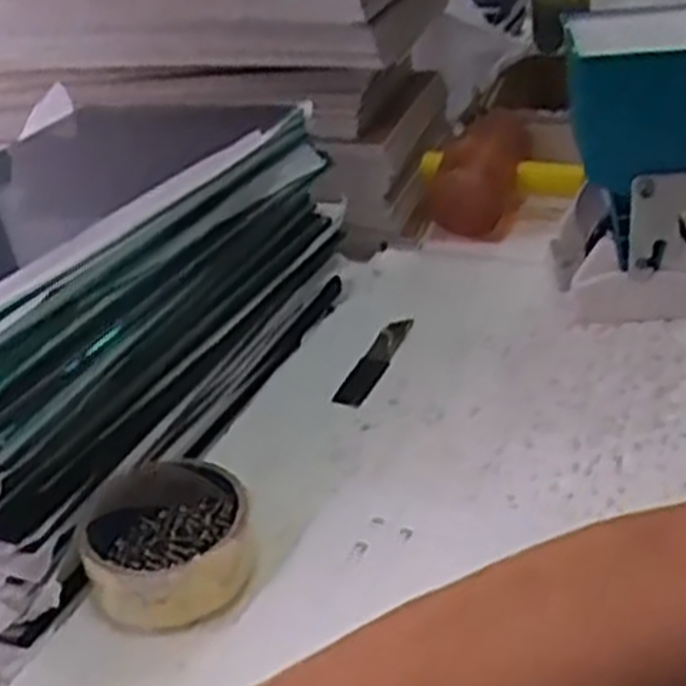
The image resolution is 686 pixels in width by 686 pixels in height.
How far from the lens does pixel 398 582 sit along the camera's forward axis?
0.49m

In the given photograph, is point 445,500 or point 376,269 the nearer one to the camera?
point 445,500

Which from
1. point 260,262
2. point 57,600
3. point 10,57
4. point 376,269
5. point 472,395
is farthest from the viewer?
point 10,57

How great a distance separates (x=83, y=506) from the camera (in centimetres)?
52.6

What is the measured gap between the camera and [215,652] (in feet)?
1.55

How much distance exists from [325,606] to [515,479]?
139 mm

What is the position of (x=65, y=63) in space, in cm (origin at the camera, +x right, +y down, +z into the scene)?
(-25.3, -25.4, 94.0)

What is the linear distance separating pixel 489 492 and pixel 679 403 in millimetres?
140

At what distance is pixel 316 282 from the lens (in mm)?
752

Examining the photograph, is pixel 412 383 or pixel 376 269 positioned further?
pixel 376 269

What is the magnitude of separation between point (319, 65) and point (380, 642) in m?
0.65

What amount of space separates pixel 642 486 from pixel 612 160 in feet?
1.31

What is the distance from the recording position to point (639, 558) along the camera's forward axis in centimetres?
27.7

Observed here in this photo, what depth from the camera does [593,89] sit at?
2.261 feet

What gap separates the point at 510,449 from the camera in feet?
1.93

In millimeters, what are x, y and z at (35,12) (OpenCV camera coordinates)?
(-272, -292, 913)

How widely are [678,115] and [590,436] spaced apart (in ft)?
0.94

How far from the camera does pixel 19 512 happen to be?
0.52 metres

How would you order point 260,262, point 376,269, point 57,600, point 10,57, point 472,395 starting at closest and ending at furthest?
point 57,600 → point 472,395 → point 260,262 → point 376,269 → point 10,57

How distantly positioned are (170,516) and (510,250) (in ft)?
1.28

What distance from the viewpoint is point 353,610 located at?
489 millimetres

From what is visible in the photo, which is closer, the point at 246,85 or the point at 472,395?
the point at 472,395

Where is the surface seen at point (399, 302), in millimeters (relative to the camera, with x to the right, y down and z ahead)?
(42, -30, 763)
